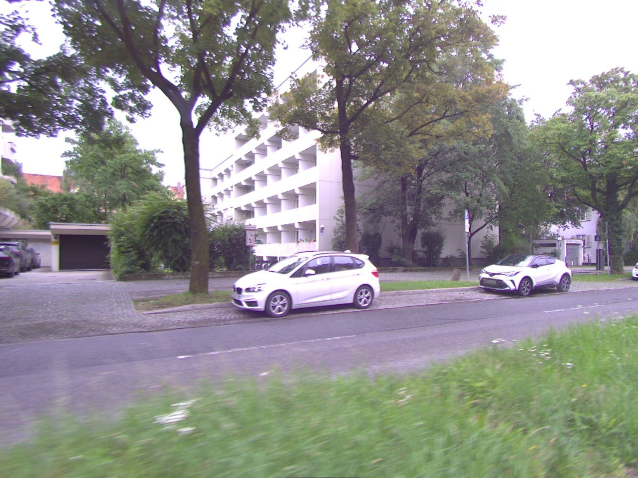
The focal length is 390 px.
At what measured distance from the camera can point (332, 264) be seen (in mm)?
11093

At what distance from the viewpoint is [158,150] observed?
5020 cm

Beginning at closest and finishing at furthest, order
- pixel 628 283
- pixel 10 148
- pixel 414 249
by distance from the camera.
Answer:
1. pixel 628 283
2. pixel 414 249
3. pixel 10 148

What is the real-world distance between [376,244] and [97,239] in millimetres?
18359

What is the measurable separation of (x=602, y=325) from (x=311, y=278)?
6.76 metres

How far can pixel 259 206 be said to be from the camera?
132 ft

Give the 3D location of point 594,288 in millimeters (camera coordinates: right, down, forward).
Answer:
(10984, 1907, 15444)

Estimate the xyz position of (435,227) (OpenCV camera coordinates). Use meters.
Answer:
(8.83, -0.86, 29.52)

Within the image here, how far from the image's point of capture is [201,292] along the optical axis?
1168cm

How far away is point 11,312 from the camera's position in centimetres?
971

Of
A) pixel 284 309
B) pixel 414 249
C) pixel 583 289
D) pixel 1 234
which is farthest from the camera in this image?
pixel 1 234

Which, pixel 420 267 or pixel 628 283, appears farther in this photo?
pixel 420 267

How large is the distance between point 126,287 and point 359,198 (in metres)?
15.8

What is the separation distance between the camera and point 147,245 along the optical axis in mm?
20921

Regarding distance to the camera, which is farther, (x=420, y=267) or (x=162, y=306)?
(x=420, y=267)

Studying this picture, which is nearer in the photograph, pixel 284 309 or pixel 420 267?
pixel 284 309

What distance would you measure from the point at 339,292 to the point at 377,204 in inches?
619

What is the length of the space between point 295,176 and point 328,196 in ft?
13.5

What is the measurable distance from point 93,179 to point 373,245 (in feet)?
137

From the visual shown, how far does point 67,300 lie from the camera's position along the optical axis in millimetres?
11543

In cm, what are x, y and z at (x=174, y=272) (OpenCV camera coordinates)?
(-665, 147, 1815)

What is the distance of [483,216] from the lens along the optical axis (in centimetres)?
2860

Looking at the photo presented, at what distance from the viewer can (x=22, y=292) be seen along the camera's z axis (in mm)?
12638
